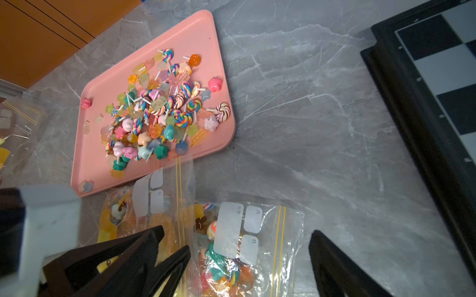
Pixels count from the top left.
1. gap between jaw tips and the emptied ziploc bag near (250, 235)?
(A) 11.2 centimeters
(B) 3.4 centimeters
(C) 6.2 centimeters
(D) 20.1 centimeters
A
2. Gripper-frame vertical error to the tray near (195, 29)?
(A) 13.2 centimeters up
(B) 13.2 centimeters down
A
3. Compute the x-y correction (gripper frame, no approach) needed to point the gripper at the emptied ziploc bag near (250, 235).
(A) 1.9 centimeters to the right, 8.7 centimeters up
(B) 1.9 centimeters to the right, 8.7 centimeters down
B
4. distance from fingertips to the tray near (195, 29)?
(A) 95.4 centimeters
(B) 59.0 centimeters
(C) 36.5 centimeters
C
